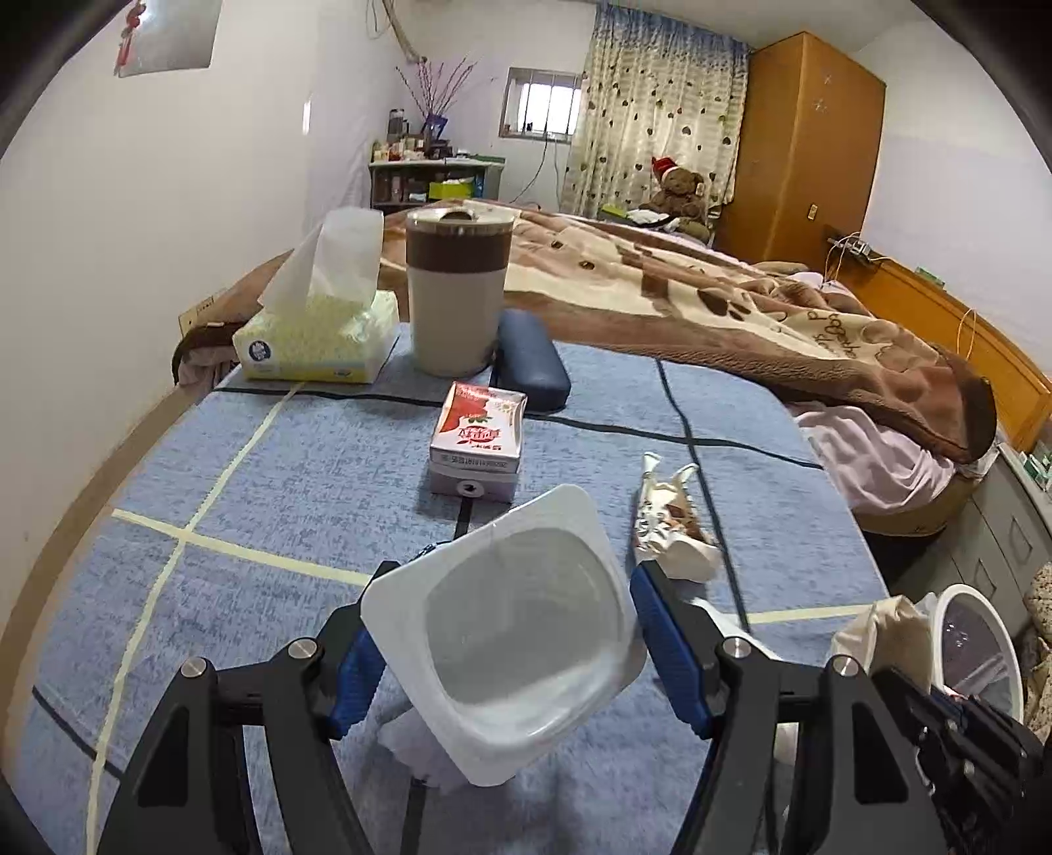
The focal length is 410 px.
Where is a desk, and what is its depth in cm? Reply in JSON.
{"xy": [277, 474], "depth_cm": 22.8}
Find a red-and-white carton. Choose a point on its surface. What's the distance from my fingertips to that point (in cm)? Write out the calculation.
Where the fingertips would meet: at (521, 566), depth: about 13.1 cm
Red-and-white carton: at (480, 438), depth: about 22.7 cm
Forward = object depth - fingertip depth = 22.7 - 13.1 = 9.6 cm
Right of the fingertips: about -2.3 cm
Down from the fingertips: about -4.8 cm
Straight-line distance = sqrt(forward^2 + right^2 + down^2) = sqrt(9.6^2 + (-2.3)^2 + (-4.8)^2) = 11.0 cm
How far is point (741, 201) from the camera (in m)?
1.739
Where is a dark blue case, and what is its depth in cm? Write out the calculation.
Location: (530, 369)
Edges: (493, 356), (566, 369)
Apparent span = sqrt((566 - 493)^2 + (369 - 356)^2) = 74 px
Actual span: about 6.2 cm
Distance = focal length * actual span / apparent span = 410 * 6.2 / 74 = 34.4 cm
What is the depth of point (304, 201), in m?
1.339
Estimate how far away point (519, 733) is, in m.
0.082
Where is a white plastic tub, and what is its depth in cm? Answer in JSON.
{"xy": [513, 632], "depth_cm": 9.2}
